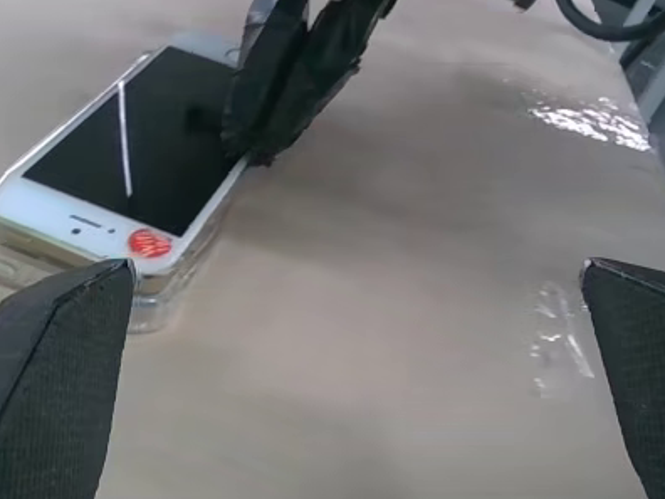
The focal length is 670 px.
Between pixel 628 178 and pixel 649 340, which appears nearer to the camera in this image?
pixel 649 340

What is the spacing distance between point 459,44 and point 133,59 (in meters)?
0.159

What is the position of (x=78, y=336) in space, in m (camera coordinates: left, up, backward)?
(0.030, -0.010, -0.077)

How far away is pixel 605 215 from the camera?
9.34 inches

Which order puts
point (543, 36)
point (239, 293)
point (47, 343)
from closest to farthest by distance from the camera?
point (47, 343), point (239, 293), point (543, 36)

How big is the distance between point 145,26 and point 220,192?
0.334 ft

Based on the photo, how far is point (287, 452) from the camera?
0.451ft

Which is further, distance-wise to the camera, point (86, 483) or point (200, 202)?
point (200, 202)

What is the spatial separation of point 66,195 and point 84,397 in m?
0.108

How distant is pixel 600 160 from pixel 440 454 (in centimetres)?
16.6

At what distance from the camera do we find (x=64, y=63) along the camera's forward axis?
0.222 m

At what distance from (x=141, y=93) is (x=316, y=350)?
0.112 metres

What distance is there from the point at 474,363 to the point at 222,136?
0.313 ft

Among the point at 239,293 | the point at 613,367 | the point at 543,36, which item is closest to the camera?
the point at 613,367

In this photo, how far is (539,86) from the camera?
304mm

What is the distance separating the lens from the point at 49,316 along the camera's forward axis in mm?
72

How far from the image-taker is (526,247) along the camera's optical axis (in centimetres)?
21.0

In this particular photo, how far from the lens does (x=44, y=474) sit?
6.6 centimetres

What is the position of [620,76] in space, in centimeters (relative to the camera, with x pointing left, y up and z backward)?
(-14.2, 8.6, -33.4)

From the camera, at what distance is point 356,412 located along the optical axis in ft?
0.491

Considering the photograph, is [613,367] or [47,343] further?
[613,367]

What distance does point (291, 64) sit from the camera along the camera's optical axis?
0.194 m

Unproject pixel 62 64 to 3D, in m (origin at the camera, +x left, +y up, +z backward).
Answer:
(0.091, 0.063, -0.221)
